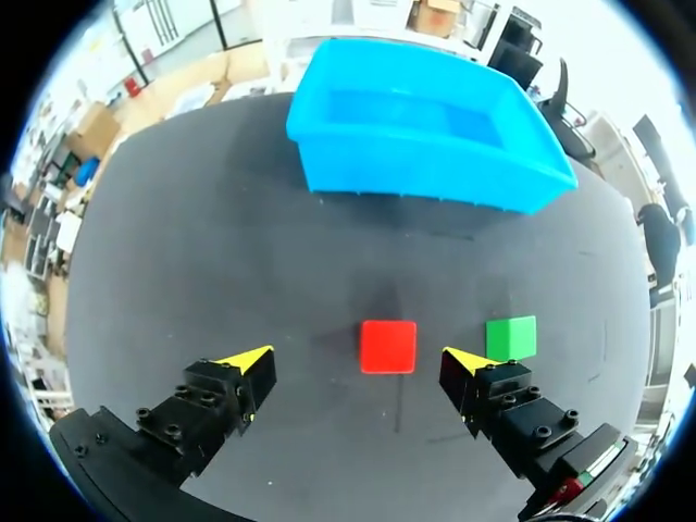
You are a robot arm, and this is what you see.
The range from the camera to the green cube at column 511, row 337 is 125 millimetres.
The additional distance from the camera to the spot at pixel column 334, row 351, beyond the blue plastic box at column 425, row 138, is 33 millimetres.
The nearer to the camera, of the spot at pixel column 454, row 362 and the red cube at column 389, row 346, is the spot at pixel column 454, row 362.
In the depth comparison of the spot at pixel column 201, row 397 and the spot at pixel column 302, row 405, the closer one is the spot at pixel column 201, row 397.
